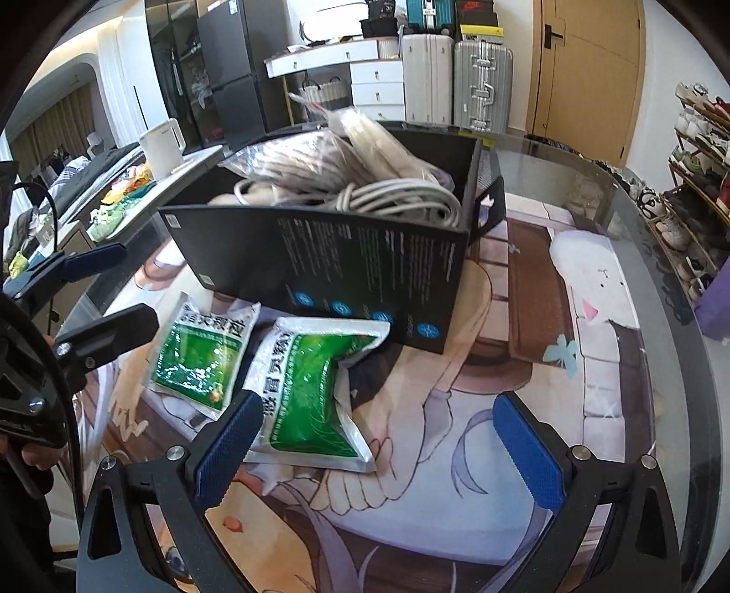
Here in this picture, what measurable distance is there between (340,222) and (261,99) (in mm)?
2266

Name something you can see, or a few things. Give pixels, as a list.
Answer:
- white cable coil (388, 201)

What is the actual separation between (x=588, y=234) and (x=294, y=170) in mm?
247

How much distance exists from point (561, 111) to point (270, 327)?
2389mm

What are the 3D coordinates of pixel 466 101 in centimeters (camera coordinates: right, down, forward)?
(51.4, -125.6, 123.0)

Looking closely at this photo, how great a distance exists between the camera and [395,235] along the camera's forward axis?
0.09 m

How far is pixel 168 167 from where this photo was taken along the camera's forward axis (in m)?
0.72

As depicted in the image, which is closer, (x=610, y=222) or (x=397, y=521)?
(x=397, y=521)

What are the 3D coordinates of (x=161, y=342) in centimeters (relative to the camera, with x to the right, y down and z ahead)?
(-14.9, 1.8, 14.9)

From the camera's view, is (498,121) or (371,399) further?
(498,121)

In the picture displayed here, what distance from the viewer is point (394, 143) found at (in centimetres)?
11.9

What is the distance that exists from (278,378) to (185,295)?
0.348 feet

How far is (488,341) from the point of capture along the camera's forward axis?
139mm

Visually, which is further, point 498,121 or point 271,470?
point 498,121

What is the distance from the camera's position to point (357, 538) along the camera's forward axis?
3.37 inches

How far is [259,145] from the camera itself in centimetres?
11.9

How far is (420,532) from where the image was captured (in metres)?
0.09

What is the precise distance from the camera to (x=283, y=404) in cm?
10.9
